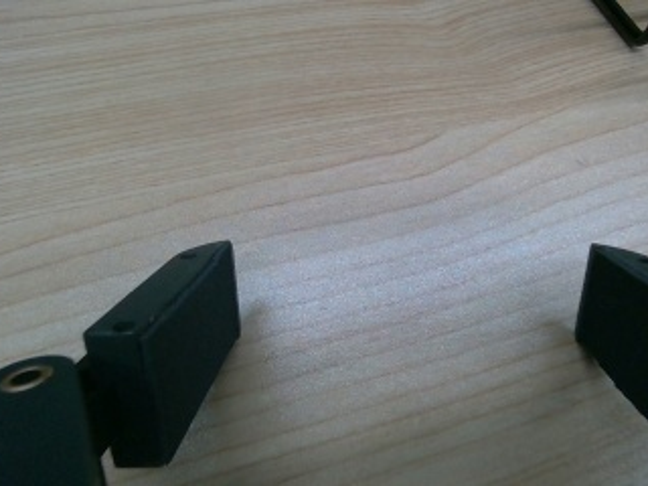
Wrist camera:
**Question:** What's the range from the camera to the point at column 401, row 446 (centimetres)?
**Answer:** 9 cm

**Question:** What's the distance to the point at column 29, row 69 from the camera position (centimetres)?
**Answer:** 15 cm

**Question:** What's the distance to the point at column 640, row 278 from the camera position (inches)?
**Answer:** 3 in

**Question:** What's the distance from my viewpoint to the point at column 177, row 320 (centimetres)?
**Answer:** 7 cm

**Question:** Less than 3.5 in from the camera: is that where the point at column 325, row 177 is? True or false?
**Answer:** false

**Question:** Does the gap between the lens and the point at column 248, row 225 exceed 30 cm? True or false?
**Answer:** false

